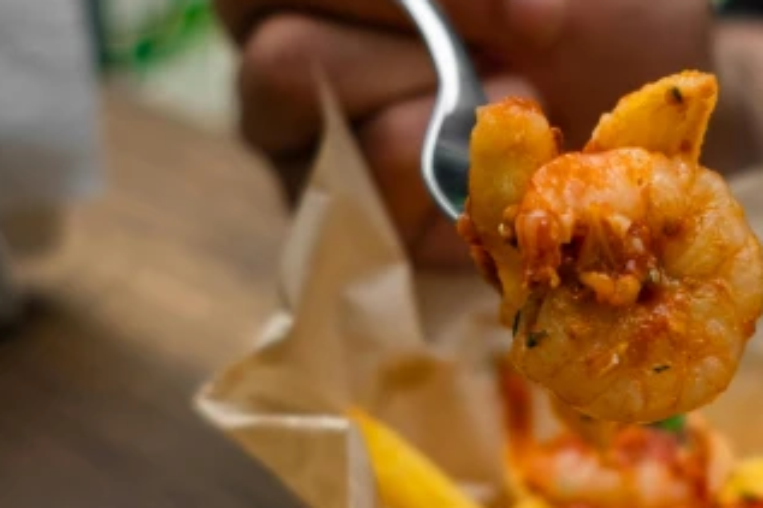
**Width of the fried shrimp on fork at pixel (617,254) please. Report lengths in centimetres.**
Maybe 4.6 cm.

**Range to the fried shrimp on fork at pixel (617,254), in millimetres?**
Its depth is about 324 mm.

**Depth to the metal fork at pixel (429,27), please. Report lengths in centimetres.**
Estimated at 41.0 cm.

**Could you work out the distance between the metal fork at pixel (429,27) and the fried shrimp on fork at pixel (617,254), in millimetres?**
Around 100 mm.

